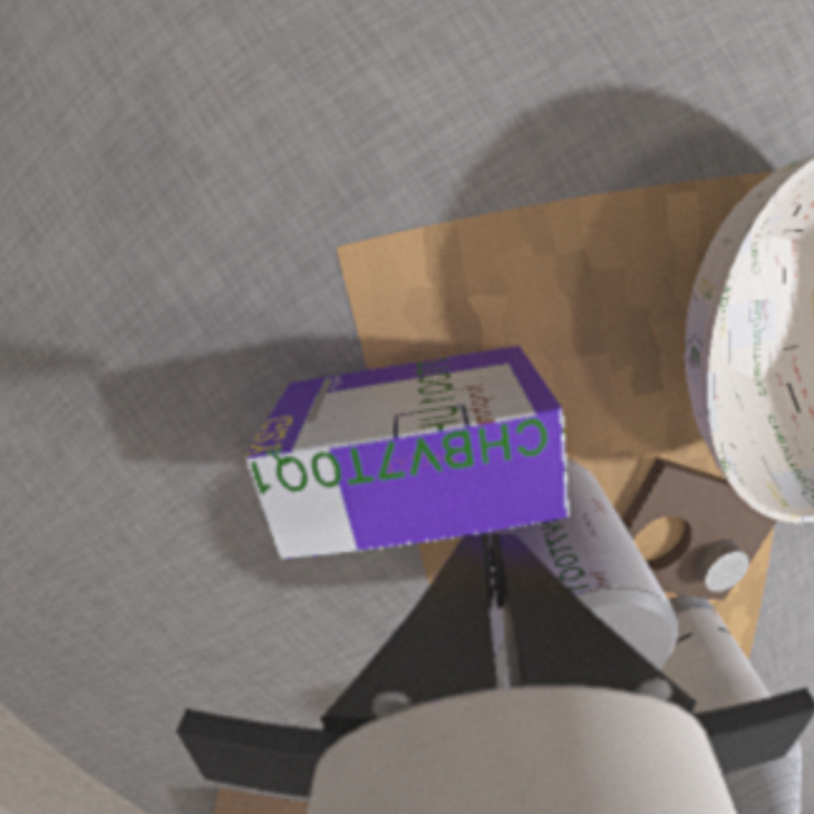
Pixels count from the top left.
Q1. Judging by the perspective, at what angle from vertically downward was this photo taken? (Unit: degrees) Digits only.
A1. 22

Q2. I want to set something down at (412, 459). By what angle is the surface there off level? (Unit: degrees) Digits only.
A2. 0

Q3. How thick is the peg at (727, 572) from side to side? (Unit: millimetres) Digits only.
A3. 30

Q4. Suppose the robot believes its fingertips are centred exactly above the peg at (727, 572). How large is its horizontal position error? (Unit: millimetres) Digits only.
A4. 202

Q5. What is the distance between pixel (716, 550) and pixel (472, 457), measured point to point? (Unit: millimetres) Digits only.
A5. 195

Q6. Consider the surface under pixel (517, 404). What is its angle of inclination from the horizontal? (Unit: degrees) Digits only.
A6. 89

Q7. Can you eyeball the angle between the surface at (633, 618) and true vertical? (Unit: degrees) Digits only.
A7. 89

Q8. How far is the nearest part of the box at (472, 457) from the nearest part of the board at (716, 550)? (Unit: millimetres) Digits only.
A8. 76

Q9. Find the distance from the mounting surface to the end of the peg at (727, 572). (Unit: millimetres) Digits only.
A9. 14

